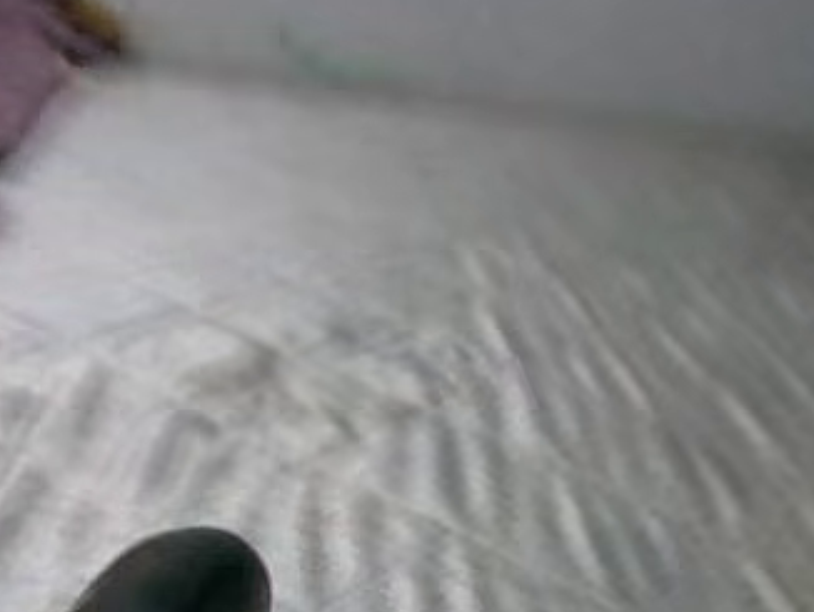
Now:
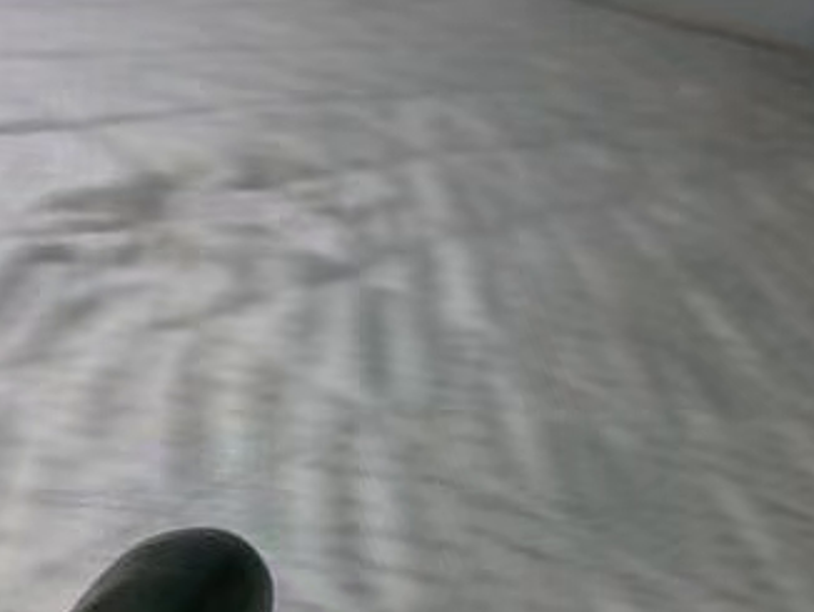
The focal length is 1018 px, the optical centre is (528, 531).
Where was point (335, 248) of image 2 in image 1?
[413, 390]
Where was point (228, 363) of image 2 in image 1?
[337, 497]
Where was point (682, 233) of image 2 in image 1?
[712, 339]
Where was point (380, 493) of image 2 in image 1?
[463, 591]
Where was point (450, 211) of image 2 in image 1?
[508, 345]
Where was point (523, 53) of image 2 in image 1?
[565, 187]
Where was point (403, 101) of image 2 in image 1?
[462, 249]
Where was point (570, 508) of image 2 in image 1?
[617, 590]
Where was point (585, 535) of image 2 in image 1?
[630, 611]
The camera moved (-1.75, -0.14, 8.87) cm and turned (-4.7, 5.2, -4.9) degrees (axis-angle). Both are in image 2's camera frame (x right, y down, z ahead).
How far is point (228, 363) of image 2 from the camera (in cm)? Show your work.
Match in image 1: (337, 497)
Lens distortion: small
Corrected for the turn = (337, 497) rotated by (4.7, -5.2, 4.9) degrees = (245, 391)
Shift in y = 391 - 363 = 28 px
Pixels from centre = 391 - 531 = -140 px
Depth = (focal length * move down - pixels from centre * move ahead) / shift = (1018 * (-0.14) - (-140) * 8.87) / 28 = (-142.52 - (-1241.8)) / 28 = 1099.28 / 28 = 39.3 cm
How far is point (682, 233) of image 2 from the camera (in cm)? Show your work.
Match in image 1: (712, 339)
Lens distortion: small
Corrected for the turn = (712, 339) rotated by (4.7, -5.2, 4.9) degrees = (640, 267)
Shift in x = 640 - 682 = -42 px
Pixels from centre = 640 - 528 = 112 px
Depth = (focal length * move right - pixels from centre * move ahead) / shift = (1018 * (-1.75) - 112 * 8.87) / (-42) = (-1781.5 - 993.44) / (-42) = -2774.94 / (-42) = 66.1 cm
